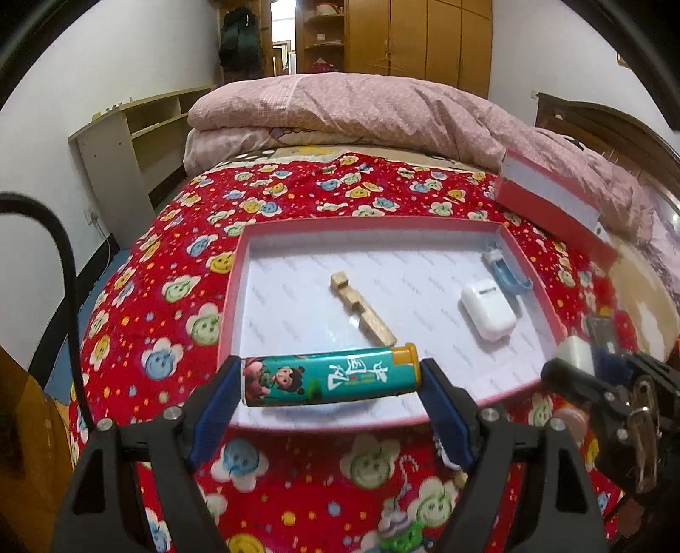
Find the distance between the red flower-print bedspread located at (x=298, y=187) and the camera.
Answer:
The depth is 14.5in.
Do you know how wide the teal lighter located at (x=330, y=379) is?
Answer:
0.9in or so.
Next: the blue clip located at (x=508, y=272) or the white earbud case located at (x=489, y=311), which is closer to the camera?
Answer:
The white earbud case sits closer.
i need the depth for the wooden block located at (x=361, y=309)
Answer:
Looks like 8.0in.
